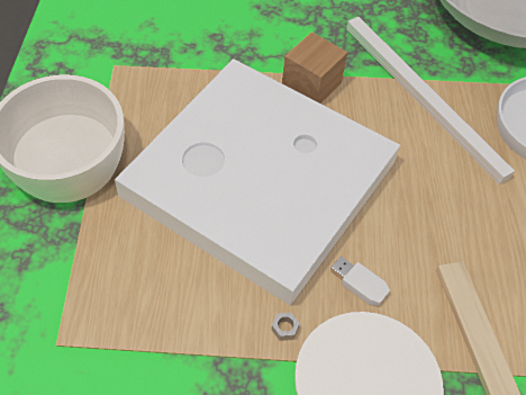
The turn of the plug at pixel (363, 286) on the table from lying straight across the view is 40°.
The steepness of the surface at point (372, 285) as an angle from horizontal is 0°.
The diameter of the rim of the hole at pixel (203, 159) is 0.03 meters.
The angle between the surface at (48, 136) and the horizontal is 0°.
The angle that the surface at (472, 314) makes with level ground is 0°.
